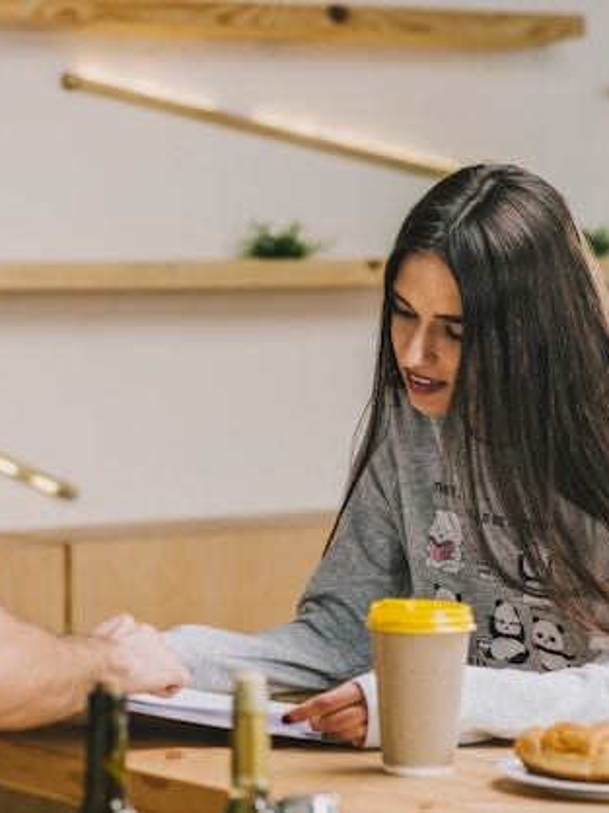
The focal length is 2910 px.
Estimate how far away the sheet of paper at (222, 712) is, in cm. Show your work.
Opposite edges: (128, 706), (320, 734)
True size ≈ 17.2 cm
Size in the image = √((320 - 128)² + (734 - 706)²) = 194 px
Depth = focal length × true size / size in the image = 2910 × 17.2 / 194 = 258.0 cm
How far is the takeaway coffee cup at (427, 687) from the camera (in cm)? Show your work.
Opposite edges: (421, 598), (421, 777)
True size ≈ 14.9 cm
Size in the image = 777 - 598 = 179 px
Depth = focal length × true size / size in the image = 2910 × 14.9 / 179 = 242.2 cm
